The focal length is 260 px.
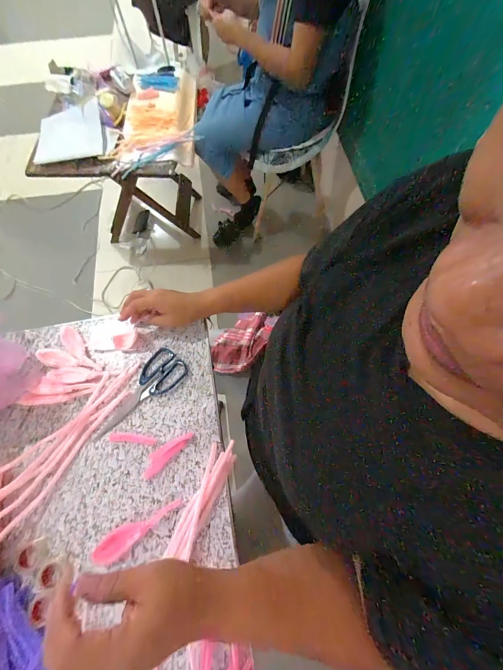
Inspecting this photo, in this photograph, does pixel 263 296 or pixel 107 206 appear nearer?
pixel 263 296

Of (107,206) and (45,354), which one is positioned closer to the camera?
(45,354)

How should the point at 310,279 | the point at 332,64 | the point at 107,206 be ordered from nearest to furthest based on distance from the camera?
the point at 310,279 → the point at 332,64 → the point at 107,206

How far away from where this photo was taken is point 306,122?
3.112 feet

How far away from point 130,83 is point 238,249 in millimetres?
791

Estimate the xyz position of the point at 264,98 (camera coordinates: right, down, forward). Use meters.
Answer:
(0.044, -0.828, 0.915)

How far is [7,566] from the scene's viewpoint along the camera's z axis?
1.182ft

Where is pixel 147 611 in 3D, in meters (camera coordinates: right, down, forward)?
(-0.087, 0.230, 0.218)

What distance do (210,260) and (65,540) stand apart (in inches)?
48.12

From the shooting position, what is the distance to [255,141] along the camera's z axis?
1000 millimetres

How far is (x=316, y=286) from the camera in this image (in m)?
0.410

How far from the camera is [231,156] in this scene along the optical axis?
1059 millimetres

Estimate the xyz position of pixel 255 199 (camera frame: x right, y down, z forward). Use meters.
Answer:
(0.019, -0.663, 1.278)

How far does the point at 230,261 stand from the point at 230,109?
2.077ft

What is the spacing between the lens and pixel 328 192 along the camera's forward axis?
1341 millimetres

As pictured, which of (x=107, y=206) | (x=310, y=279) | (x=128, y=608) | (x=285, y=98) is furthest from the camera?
(x=107, y=206)

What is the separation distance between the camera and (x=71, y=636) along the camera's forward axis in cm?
19.3

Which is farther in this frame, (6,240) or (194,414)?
(6,240)

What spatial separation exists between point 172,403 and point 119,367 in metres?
0.119

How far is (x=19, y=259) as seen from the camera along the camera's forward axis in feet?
4.819

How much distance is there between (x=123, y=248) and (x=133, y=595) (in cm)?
148.3

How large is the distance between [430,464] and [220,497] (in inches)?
11.22

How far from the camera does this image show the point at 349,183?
4.315 feet
